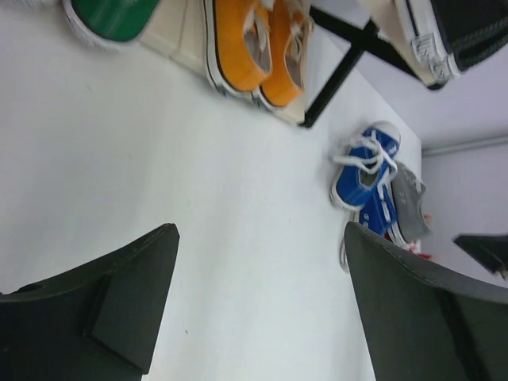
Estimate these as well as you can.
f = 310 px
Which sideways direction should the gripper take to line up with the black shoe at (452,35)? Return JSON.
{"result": "right"}
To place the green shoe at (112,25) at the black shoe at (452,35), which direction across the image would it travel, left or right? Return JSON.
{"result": "right"}
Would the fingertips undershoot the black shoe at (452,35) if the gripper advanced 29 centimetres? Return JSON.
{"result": false}
